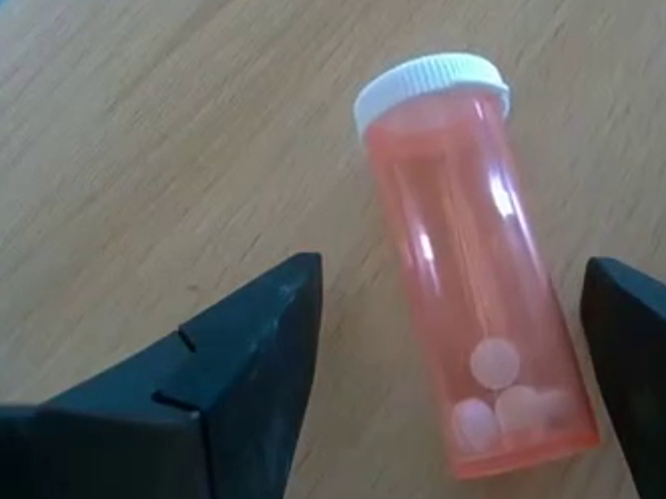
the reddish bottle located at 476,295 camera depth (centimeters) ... 11
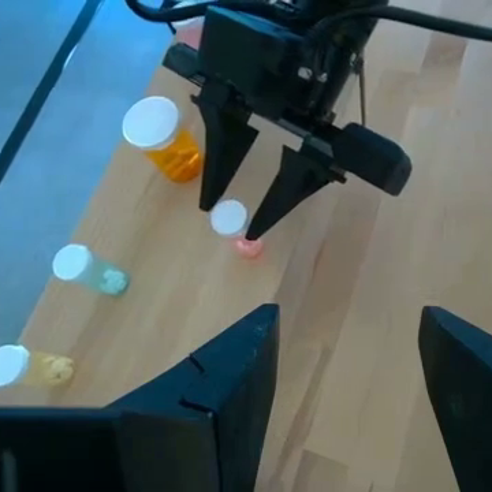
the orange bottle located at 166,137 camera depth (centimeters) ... 34
